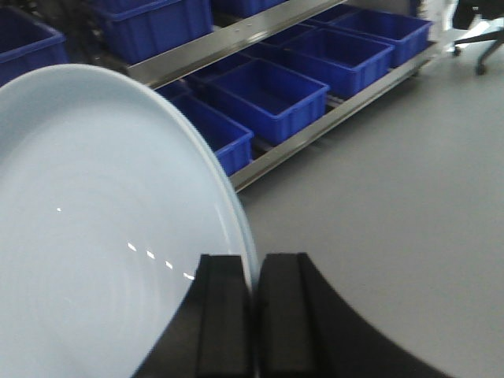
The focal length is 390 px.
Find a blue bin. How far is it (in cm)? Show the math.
Location: (138, 33)
Endpoints: (104, 36), (211, 24)
Apparent size = √((211 − 104)² + (36 − 24)²) = 108 px
Real size ≈ 34.0 cm
Depth = focal length × real size ÷ apparent size = 390 × 34.0 ÷ 108 = 122.8 cm
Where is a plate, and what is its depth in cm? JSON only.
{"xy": [116, 194], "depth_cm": 18.7}
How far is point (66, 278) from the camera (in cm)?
19.9
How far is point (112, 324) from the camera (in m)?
0.187
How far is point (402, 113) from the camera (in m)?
2.262
